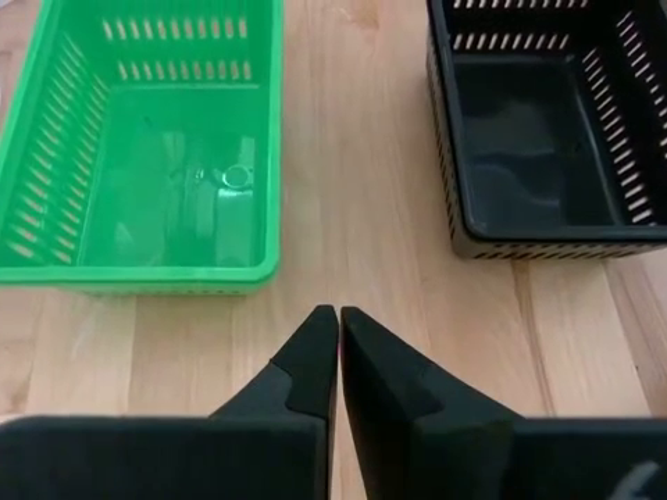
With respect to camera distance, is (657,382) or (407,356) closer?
(407,356)

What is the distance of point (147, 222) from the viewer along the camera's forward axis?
229mm

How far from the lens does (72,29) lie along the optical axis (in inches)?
8.48

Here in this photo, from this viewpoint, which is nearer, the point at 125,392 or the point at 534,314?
the point at 125,392

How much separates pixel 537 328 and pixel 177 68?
0.773 ft

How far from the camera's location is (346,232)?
23.6 cm

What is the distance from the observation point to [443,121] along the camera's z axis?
0.21 m

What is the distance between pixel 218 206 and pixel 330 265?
0.07 meters

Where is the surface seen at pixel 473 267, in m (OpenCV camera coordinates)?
(0.069, 0.009, 0.232)

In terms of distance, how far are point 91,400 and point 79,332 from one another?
3.3 cm

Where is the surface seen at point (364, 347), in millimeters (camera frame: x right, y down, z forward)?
(5, 18, 82)

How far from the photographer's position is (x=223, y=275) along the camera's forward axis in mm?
161

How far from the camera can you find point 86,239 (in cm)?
22.2

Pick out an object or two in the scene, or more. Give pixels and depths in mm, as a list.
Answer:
- green basket (132, 153): 244 mm

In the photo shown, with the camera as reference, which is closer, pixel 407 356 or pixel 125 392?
pixel 407 356

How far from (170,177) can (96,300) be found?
0.248 feet

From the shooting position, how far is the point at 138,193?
23.5 cm

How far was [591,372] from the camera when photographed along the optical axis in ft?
0.70
